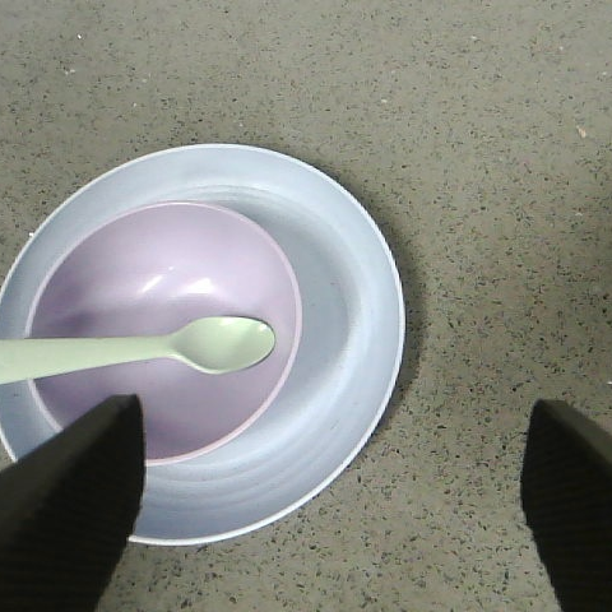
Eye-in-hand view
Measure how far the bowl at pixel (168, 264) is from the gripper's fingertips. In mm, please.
263
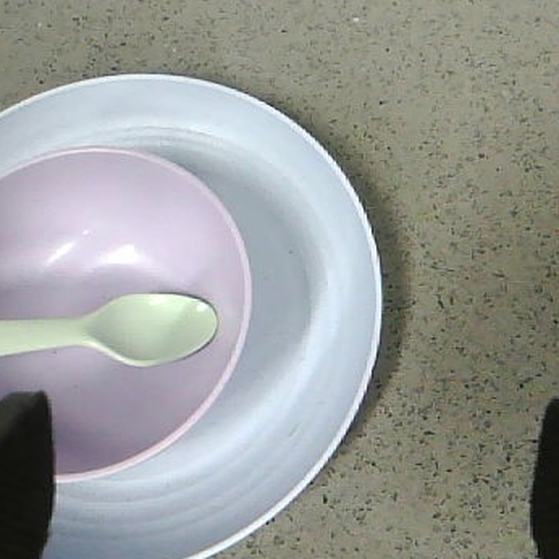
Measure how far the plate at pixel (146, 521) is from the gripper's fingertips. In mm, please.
212
